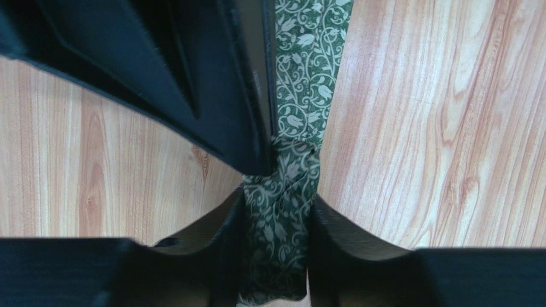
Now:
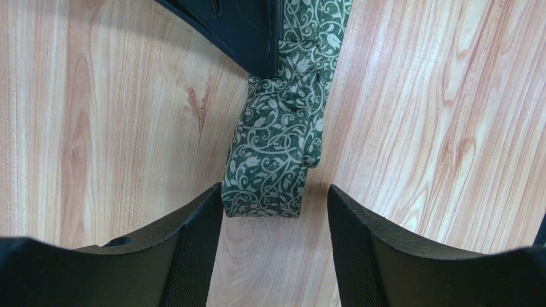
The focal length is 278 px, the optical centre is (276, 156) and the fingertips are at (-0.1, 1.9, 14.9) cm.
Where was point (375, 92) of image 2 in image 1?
[373, 135]
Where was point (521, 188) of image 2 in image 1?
[532, 225]
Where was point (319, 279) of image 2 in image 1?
out of view
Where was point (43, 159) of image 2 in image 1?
[63, 208]
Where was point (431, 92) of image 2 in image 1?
[429, 133]
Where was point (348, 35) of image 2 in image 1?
[342, 82]
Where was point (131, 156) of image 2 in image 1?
[141, 203]
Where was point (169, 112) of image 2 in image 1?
[174, 162]
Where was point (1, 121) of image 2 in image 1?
[26, 174]
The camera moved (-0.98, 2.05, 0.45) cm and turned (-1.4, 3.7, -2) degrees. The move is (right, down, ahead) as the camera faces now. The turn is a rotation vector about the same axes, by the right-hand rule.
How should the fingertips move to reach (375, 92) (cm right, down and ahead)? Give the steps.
Same point in image 1: (373, 135)
Lens distortion: small
Without the rotation = (373, 135) rotated by (1.4, -3.7, 2) degrees = (354, 132)
Disparity in y = 132 - 92 = 40 px
Pixels from centre = 132 - 156 = -24 px
Depth = (focal length * move down - pixels from centre * move ahead) / disparity = (278 * 2.05 - (-24) * 0.45) / 40 = (569.9 - (-10.8)) / 40 = 580.7 / 40 = 14.5 cm
Right of the camera = (x - centre x) * depth / focal length = (375 - 276) * 14.5 / 278 = 5.2 cm
Down from the camera = (y - centre y) * depth / focal length = (92 - 156) * 14.5 / 278 = -3.3 cm
Offset = (right, down, depth) - fingertips = (5.2, -3.3, 14.5) - (-0.1, 1.9, 14.9) = (5.3, -5.2, -0.4) cm
Would closing now pinch that exact spot? no
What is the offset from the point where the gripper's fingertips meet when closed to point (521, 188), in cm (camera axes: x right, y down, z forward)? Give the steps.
Same point in image 1: (532, 225)
Lens distortion: small
Without the rotation = (532, 225) rotated by (1.4, -3.7, 2) degrees = (497, 222)
Disparity in y = 222 - 188 = 34 px
Pixels from centre = 222 - 156 = 66 px
Depth = (focal length * move down - pixels from centre * move ahead) / disparity = (278 * 2.05 - 66 * 0.45) / 34 = (569.9 - 29.7) / 34 = 540.2 / 34 = 15.9 cm
Right of the camera: about 14.2 cm
Down from the camera: about 1.9 cm
Offset = (right, down, depth) - fingertips = (14.2, 1.9, 15.9) - (-0.1, 1.9, 14.9) = (14.3, 0.0, 1.0) cm
Would closing now pinch that exact spot? no
